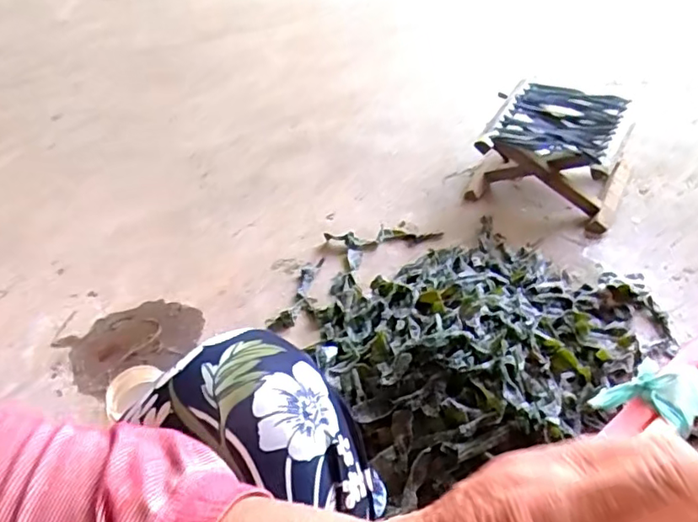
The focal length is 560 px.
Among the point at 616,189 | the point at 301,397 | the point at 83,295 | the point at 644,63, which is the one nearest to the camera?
the point at 301,397

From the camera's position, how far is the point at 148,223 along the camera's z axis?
108.2 centimetres

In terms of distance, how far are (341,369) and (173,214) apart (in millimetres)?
530

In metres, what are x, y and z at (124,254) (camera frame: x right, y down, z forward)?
(-0.409, -0.012, 1.025)

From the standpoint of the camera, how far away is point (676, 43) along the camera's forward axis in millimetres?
1457

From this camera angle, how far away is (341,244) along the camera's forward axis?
39.18 inches

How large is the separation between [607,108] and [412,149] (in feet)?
1.276

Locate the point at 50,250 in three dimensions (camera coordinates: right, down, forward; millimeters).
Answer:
(-568, -20, 1071)

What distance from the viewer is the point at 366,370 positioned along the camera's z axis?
0.746 metres

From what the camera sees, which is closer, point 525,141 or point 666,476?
point 666,476

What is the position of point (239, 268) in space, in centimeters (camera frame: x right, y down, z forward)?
(-19.3, 1.3, 99.5)

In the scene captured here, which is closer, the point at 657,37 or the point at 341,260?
the point at 341,260

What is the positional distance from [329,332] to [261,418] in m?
0.581

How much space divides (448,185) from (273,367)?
2.915ft

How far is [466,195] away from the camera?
1.080 m

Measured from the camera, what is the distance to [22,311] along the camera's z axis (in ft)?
3.171

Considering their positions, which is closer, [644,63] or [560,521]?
[560,521]

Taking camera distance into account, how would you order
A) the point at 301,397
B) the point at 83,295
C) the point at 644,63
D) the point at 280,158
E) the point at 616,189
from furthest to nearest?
1. the point at 644,63
2. the point at 280,158
3. the point at 616,189
4. the point at 83,295
5. the point at 301,397

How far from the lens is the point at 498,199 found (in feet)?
3.512

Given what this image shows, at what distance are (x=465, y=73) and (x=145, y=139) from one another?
2.546 ft

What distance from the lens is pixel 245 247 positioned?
1023mm

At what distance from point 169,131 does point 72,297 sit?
0.424 meters

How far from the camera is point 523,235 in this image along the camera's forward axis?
982 mm
